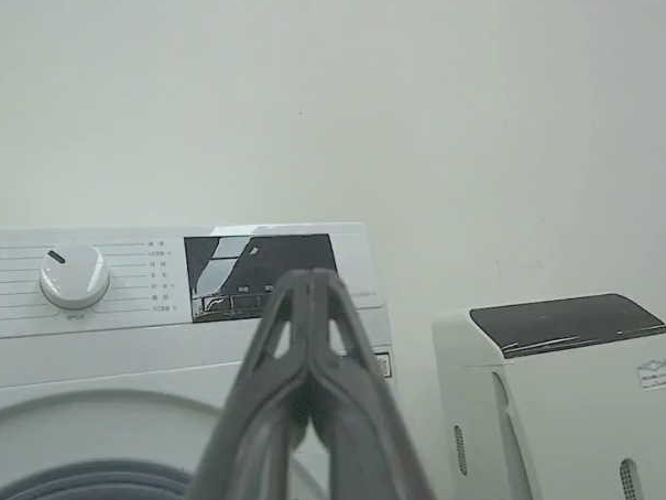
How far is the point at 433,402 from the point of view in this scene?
3.692 feet

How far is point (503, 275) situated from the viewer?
123.4 cm

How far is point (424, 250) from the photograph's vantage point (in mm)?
1178

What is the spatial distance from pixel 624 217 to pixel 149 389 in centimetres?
130.3

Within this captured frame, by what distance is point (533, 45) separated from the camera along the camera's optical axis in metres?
1.37

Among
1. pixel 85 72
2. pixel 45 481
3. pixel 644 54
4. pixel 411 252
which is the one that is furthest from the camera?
pixel 644 54

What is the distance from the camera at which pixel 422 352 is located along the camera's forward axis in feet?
3.73

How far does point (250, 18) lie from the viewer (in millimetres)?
1140

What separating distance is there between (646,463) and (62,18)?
1.30m

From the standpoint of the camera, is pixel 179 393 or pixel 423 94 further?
pixel 423 94

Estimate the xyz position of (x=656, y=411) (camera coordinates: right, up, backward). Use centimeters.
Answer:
(52.5, -26.4, -87.5)

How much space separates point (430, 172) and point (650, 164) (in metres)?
0.66

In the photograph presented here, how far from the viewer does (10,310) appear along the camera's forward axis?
431 millimetres

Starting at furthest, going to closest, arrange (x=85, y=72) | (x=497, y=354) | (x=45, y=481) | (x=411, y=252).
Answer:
(x=411, y=252) > (x=85, y=72) > (x=497, y=354) > (x=45, y=481)

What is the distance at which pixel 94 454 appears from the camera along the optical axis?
0.44m

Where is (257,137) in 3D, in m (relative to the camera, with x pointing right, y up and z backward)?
(-0.161, 0.231, -1.099)

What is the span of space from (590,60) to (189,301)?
1.36 metres

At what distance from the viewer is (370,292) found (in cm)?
56.6

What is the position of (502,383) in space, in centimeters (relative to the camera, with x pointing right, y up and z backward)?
(25.5, -20.4, -82.1)

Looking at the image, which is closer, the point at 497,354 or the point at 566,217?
the point at 497,354

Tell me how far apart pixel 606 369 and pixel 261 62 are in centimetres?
87.4

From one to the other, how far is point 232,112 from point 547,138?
0.78m

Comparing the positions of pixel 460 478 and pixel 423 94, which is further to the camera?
pixel 423 94
